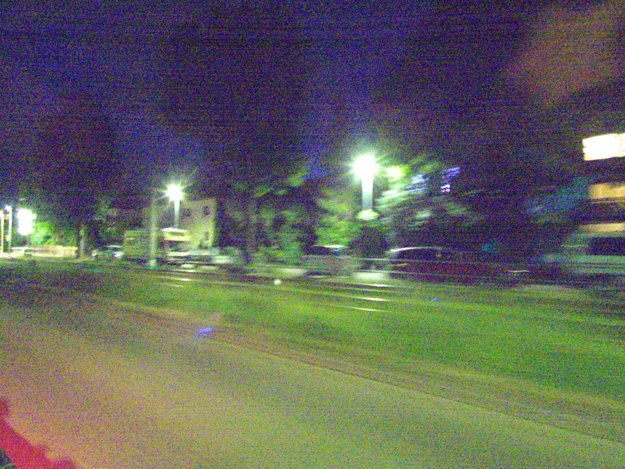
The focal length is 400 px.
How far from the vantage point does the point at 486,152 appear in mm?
19970

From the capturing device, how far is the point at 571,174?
27.6m

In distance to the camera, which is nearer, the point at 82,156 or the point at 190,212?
the point at 82,156

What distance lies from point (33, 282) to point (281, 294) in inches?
318

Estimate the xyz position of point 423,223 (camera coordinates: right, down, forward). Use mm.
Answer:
(5674, -567, 20749)

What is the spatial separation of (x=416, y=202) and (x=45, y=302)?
17.7 meters

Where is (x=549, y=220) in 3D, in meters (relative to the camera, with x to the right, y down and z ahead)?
(15.27, -0.88, 26.66)

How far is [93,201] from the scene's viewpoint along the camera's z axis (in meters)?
33.9

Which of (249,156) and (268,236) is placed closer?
(249,156)

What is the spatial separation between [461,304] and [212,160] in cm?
1530

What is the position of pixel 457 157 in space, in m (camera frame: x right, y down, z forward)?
(7.92, -4.07, 22.23)

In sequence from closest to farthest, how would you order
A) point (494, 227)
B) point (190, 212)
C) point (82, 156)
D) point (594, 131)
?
1. point (494, 227)
2. point (594, 131)
3. point (82, 156)
4. point (190, 212)

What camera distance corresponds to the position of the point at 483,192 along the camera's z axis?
19.6 meters

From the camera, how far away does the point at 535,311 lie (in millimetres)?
8445

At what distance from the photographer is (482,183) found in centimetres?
1956

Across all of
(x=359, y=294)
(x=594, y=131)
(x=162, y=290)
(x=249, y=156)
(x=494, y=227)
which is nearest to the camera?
(x=162, y=290)

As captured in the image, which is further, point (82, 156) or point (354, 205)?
point (82, 156)

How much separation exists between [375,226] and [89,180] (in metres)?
24.4

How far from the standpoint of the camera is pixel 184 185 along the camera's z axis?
5163 centimetres

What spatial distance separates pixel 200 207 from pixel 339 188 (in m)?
23.5

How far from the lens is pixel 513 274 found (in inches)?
528

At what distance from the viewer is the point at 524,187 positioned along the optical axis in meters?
19.2

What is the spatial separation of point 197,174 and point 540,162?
42.1 meters
